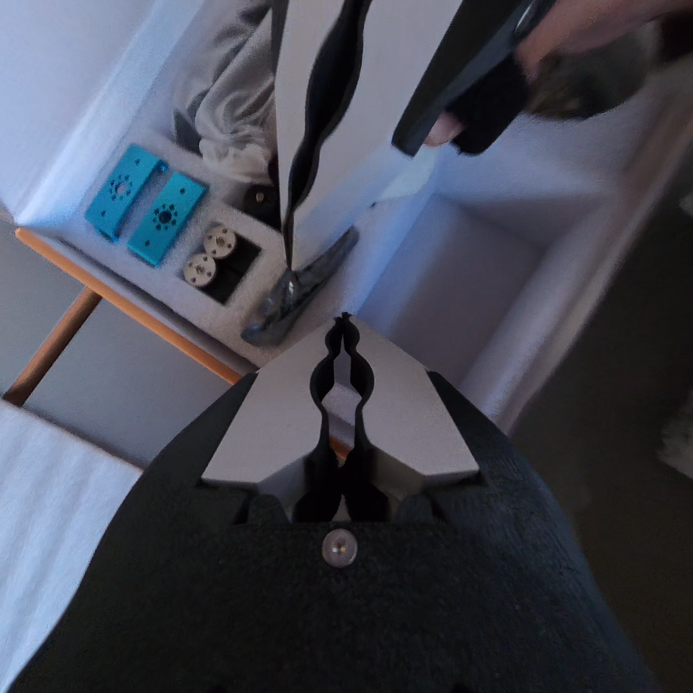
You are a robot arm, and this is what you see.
Depth reading at point x=214, y=230 (cm)? Answer: 17.1
Can you tell me whether point x=669, y=386 or point x=446, y=93 is closer to the camera? Answer: point x=446, y=93
How far into the scene is point x=82, y=566, counting from the camera (cm)? Answer: 23.3
Please compute the straight-line distance between point x=82, y=566 and point x=53, y=473. Measure in cm. Answer: 7.8
Do you think point x=634, y=286 or point x=134, y=107 is closer to the camera? Answer: point x=134, y=107
Give me the depth of point x=53, y=473. Measure in cm. Answer: 24.1
Based on this photo, what's the distance between point x=634, y=286 and point x=446, y=93 (cm)? Answer: 22.5
